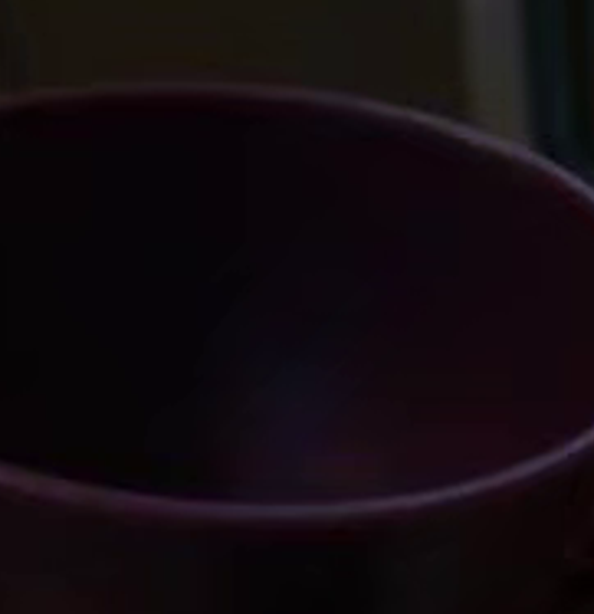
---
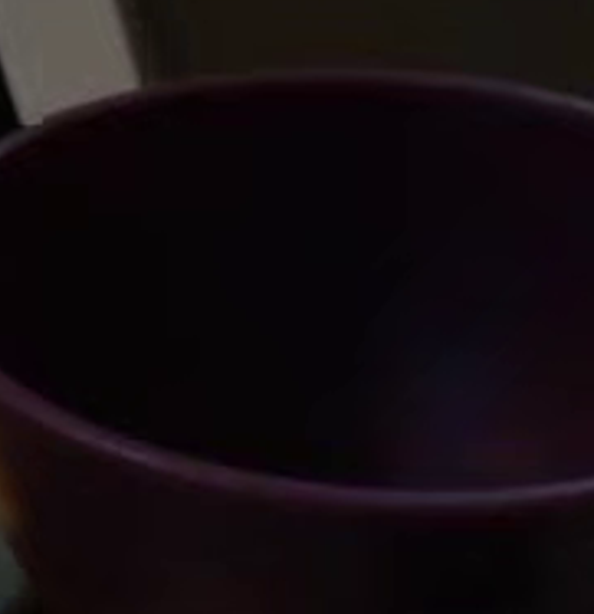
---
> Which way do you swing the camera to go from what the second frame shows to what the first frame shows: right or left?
right
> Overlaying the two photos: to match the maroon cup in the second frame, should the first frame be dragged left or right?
right
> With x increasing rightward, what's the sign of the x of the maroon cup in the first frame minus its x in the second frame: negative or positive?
negative
